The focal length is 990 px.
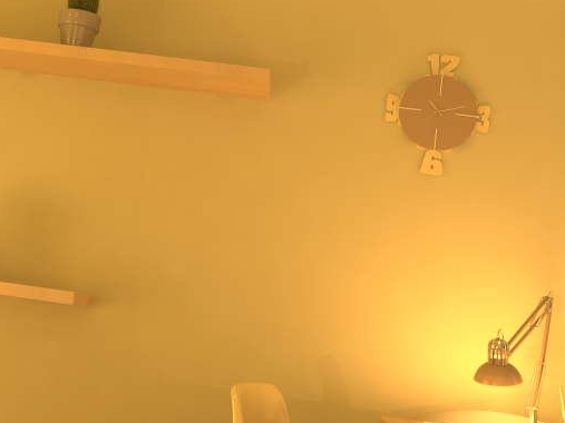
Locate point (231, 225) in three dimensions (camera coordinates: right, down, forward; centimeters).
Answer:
(-18, 5, 345)

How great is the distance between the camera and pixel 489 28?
11.5ft

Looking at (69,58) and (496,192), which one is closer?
(69,58)

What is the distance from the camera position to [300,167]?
3.47 m

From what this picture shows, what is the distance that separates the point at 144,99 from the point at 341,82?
0.71 metres

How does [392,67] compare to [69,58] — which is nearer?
[69,58]

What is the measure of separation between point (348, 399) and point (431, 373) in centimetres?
29

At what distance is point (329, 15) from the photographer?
3.53m

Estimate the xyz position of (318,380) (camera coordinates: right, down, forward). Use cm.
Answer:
(12, 57, 339)

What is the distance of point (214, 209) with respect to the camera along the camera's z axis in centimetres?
345

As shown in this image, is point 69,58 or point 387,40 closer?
point 69,58

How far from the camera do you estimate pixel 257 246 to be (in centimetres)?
344

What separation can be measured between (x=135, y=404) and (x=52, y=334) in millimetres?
375

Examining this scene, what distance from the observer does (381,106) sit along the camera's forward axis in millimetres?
3492

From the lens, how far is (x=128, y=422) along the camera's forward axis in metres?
3.37

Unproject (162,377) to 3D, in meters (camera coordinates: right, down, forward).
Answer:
(-0.41, 0.57, 3.39)

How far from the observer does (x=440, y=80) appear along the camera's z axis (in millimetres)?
3479

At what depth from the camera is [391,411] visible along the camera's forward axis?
3372 mm

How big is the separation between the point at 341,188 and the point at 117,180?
2.59 ft

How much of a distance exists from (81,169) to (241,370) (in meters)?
0.90

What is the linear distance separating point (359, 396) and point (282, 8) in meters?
1.39
